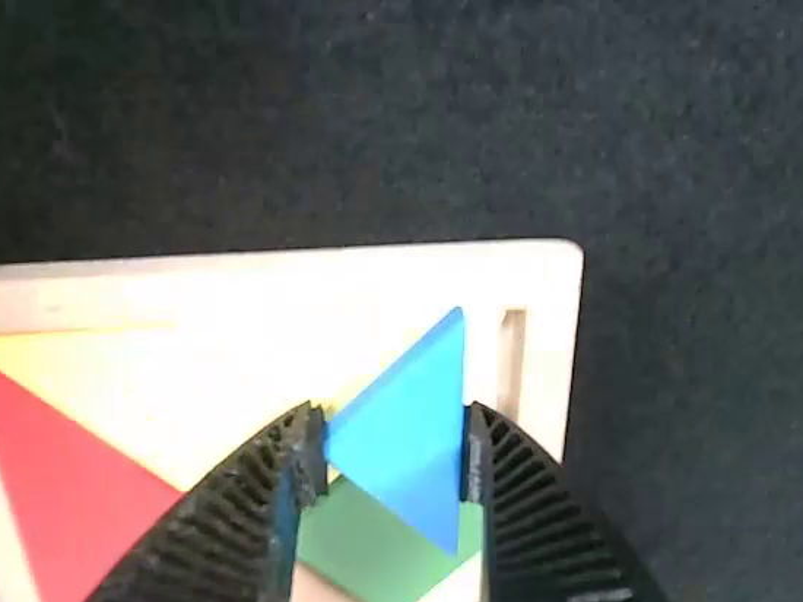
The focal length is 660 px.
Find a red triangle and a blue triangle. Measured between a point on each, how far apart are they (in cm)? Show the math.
Red triangle: at (83, 503), depth ≈ 13.9 cm
Blue triangle: at (394, 439), depth ≈ 12.4 cm
Difference across the image ≈ 6.7 cm
Depth difference = 13.9 - 12.4 = 1.5 cm
Straight-line distance = √(difference across the image² + depth difference²) = √(6.7² + 1.5²) = 6.9 cm
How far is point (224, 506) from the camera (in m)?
0.102
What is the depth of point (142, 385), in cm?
13.1
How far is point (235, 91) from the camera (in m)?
0.116
